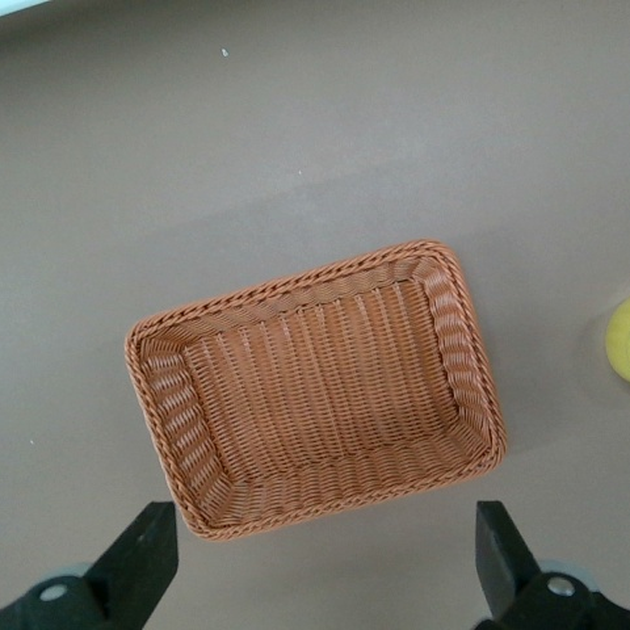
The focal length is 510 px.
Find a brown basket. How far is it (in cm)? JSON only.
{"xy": [324, 390], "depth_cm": 56.3}
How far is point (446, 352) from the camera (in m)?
0.55
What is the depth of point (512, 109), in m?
0.53
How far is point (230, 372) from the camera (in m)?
0.56
